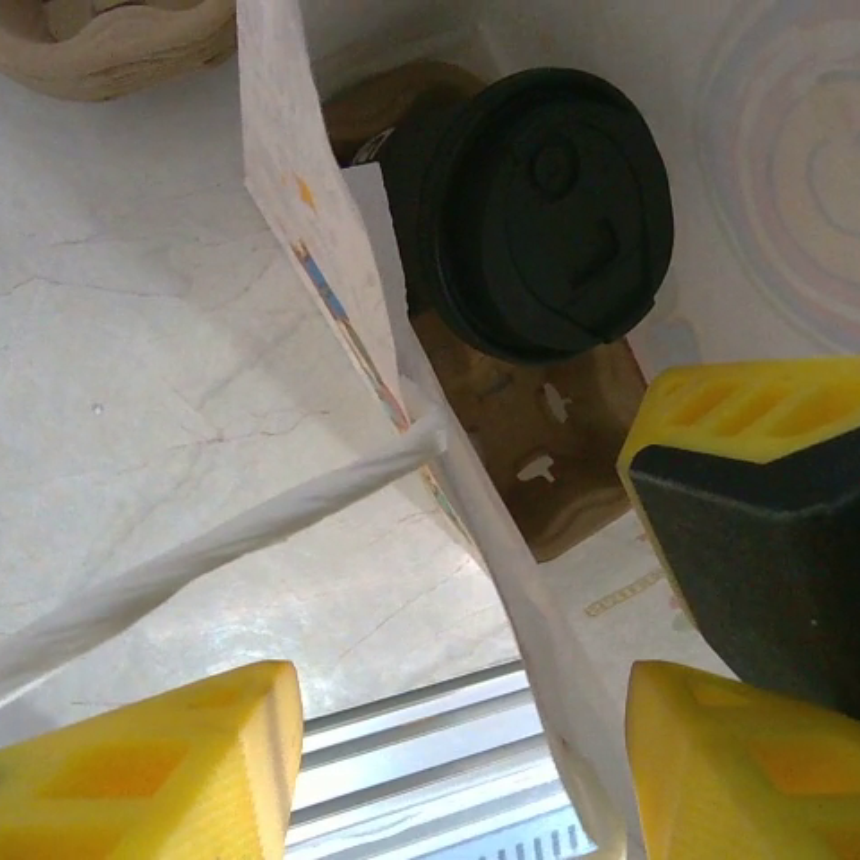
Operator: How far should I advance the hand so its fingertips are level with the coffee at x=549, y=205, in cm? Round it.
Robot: 14 cm.
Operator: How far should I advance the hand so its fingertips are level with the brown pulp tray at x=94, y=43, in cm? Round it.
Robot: 19 cm.
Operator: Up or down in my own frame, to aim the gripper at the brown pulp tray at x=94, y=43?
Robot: Up.
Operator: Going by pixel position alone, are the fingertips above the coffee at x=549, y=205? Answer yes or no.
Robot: No.
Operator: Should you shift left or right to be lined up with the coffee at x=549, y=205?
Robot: Right.
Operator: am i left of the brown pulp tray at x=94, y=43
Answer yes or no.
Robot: No.
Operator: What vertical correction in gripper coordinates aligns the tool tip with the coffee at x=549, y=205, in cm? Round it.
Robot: Up: 4 cm.
